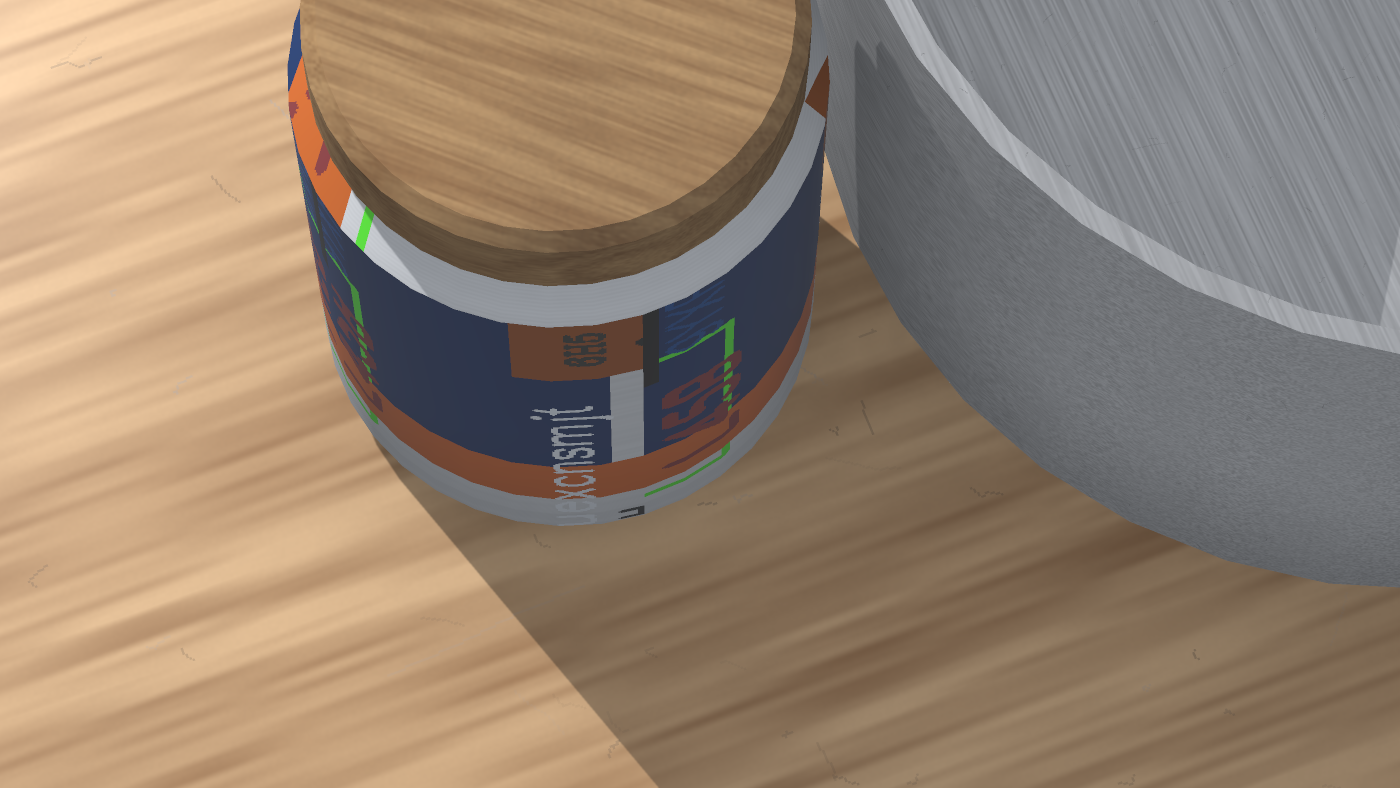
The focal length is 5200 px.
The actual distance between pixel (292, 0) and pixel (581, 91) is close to 13 centimetres.
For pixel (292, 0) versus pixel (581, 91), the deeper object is pixel (292, 0).
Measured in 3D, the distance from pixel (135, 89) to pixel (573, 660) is 11 centimetres.
